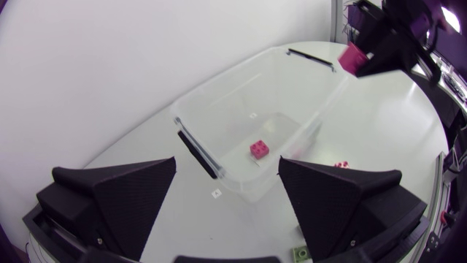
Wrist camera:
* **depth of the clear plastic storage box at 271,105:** 41.9 cm
